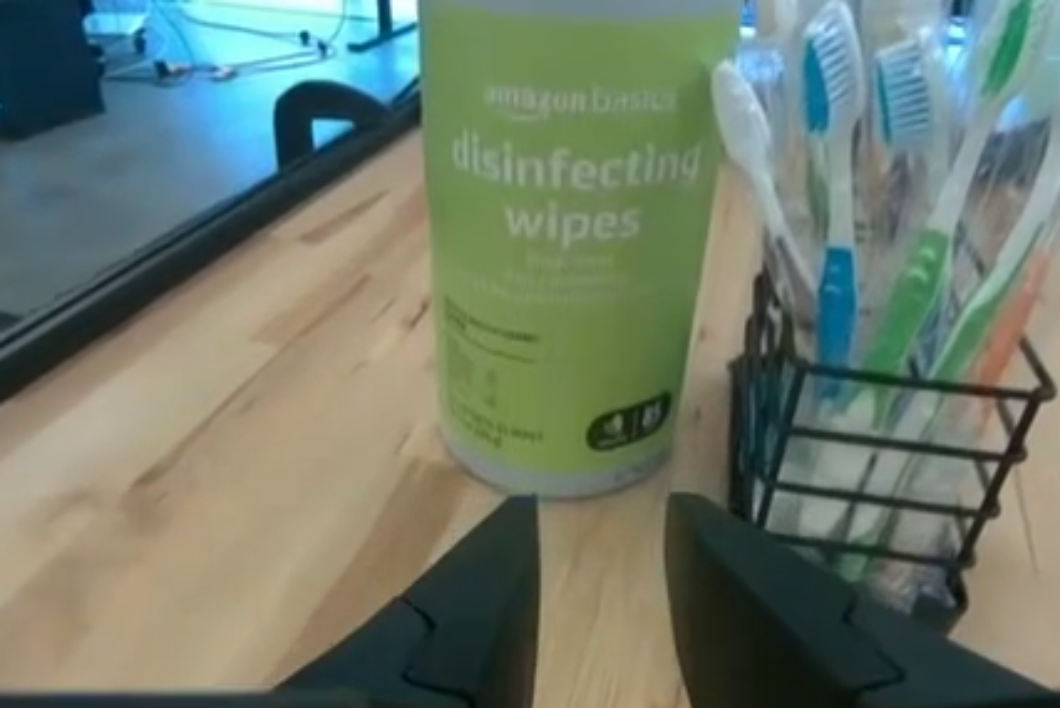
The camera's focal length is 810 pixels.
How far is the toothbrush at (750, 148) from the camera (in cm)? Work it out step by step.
Physical size ≈ 7.4 cm
Edges: (722, 63), (801, 299)
Size in pixels = √((801 - 722)² + (299 - 63)²) = 249 px
Depth = focal length × physical size / size in pixels = 810 × 7.4 / 249 = 24.1 cm
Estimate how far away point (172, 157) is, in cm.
307.8
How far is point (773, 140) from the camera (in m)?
0.24
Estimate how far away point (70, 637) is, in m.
0.27
